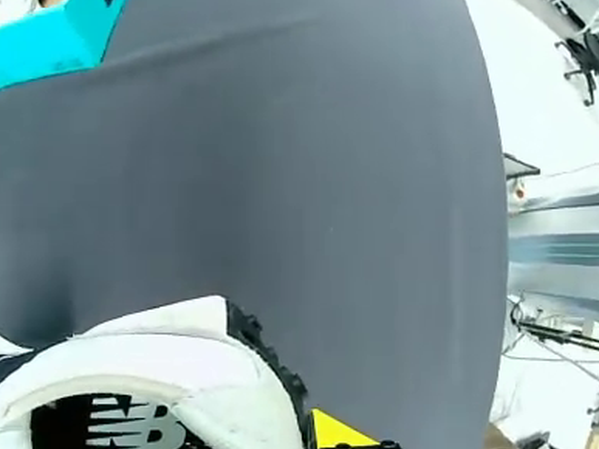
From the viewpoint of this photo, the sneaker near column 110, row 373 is 7.1 centimetres away.
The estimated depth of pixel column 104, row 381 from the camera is 7.0 centimetres.
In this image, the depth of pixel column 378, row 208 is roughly 42.7 centimetres.
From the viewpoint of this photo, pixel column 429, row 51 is 49.5 centimetres away.
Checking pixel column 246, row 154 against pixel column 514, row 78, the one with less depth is pixel column 246, row 154.
